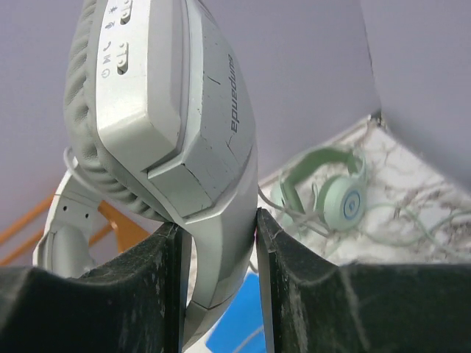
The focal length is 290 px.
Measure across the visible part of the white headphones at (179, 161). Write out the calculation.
Physical size ≈ 6.5 cm
Endpoints: (94, 186), (254, 140)
Apparent size = √((254 − 94)² + (186 − 140)²) = 166 px
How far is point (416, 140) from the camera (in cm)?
61.6
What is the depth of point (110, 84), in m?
0.087
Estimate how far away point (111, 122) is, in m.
0.083
